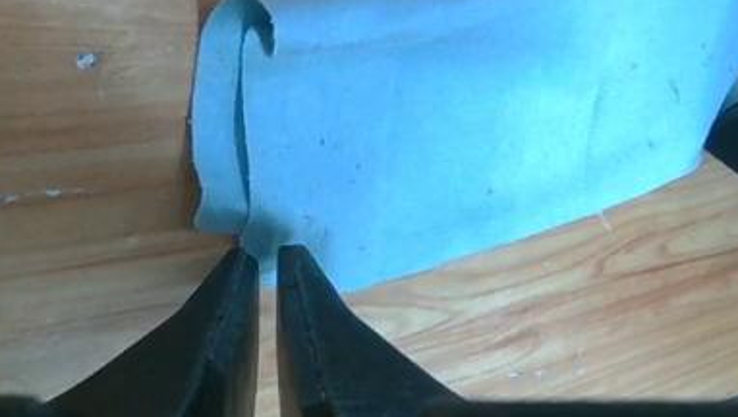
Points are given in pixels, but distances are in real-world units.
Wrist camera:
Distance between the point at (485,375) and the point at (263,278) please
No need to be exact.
84 millimeters.
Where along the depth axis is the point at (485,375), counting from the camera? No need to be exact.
215 millimeters.
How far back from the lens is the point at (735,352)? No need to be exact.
292 millimeters.
